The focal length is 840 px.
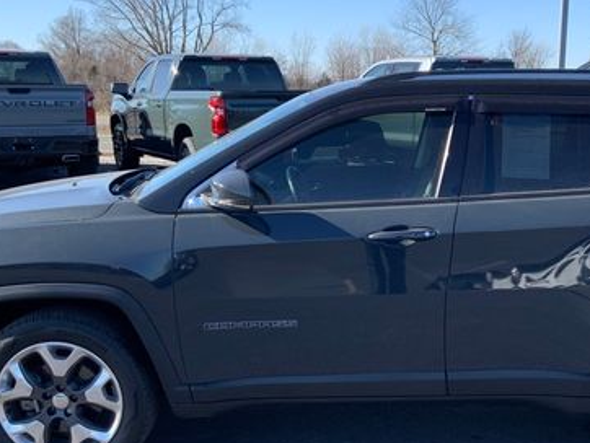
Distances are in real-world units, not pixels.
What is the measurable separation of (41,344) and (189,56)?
9.88 meters

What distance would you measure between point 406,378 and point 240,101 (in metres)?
7.67

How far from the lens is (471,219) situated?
3537 mm

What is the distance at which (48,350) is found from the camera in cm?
375

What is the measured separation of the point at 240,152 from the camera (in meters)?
3.78

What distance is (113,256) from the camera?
3.64 metres

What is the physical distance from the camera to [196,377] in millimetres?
3708

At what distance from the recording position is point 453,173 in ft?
11.9

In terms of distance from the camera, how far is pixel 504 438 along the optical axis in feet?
13.5

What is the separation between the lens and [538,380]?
358cm

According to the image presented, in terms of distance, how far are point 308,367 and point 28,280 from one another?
4.07 feet

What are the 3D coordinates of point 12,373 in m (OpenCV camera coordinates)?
(-1.23, 0.67, 3.76)

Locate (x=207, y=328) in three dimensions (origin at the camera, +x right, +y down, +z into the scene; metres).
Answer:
(-0.37, 0.46, 3.65)

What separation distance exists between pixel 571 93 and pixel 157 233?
1.91 m

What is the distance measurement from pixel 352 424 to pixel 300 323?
1.03 metres

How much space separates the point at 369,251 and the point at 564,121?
41.5 inches

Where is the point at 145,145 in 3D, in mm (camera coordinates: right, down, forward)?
(-2423, -1227, 14204)

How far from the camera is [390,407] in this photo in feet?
15.0
